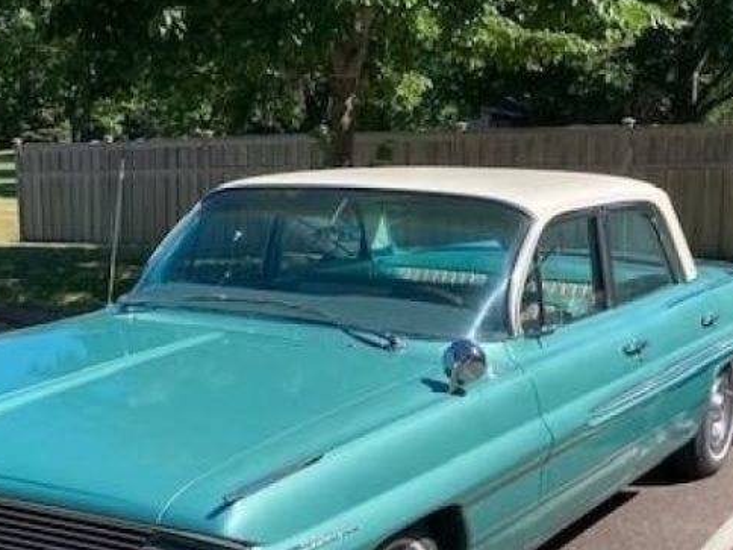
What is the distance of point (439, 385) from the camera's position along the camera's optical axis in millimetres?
3669

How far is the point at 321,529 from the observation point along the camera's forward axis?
9.69ft

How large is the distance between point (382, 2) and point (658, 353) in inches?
198

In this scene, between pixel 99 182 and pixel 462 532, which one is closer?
pixel 462 532

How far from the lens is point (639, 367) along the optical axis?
4.84 m

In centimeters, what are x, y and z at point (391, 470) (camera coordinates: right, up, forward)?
(7, -52, 324)

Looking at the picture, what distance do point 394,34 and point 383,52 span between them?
1529 millimetres

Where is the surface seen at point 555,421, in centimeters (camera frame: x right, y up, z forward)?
(63, -49, 411)

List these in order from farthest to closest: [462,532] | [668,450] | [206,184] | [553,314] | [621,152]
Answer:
[206,184] → [621,152] → [668,450] → [553,314] → [462,532]

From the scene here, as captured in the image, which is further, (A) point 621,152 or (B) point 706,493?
(A) point 621,152

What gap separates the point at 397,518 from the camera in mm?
3219

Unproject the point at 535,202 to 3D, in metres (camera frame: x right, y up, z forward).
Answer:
(0.61, 0.26, 4.53)

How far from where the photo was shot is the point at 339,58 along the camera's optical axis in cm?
1189

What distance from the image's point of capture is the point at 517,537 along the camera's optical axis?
13.0 feet

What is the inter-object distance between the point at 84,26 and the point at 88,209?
8400mm

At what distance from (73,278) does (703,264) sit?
820 cm

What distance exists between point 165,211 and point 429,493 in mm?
15153

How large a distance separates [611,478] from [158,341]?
5.98 feet

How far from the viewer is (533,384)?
13.2ft

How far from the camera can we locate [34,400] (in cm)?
348

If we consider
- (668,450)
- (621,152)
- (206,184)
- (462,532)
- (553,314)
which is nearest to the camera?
(462,532)

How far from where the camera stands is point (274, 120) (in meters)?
22.7
